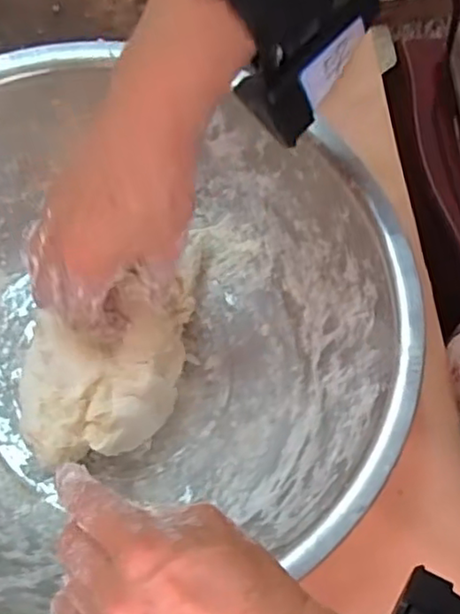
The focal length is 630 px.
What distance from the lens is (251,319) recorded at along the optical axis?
0.454 m

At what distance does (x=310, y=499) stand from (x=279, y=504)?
0.032 m

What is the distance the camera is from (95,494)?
0.261 meters

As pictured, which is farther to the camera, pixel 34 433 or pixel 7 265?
pixel 7 265

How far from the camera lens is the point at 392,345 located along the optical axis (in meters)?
0.344

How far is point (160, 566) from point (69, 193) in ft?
0.607

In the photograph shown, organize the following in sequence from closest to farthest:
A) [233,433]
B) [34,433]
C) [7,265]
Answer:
1. [34,433]
2. [233,433]
3. [7,265]

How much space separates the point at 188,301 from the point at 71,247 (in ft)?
0.421

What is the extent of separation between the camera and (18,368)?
1.406 feet

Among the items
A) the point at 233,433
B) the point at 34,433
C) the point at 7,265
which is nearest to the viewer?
the point at 34,433

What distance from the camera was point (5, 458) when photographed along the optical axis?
15.80 inches

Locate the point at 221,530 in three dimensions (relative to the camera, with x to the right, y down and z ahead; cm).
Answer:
(-0.4, 9.5, 25.2)

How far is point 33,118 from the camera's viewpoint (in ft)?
1.413

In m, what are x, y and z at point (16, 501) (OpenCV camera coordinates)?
(-0.136, 0.125, 0.385)

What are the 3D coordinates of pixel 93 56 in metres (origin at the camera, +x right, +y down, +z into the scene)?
(-0.084, -0.148, 0.420)

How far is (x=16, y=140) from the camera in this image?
17.09 inches

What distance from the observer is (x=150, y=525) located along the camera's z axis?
24.5 cm

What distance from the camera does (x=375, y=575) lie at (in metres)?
0.365

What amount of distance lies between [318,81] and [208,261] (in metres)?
0.175

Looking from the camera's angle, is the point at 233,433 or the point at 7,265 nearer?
the point at 233,433

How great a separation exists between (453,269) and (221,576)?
689 millimetres

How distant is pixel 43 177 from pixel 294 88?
20.9 centimetres
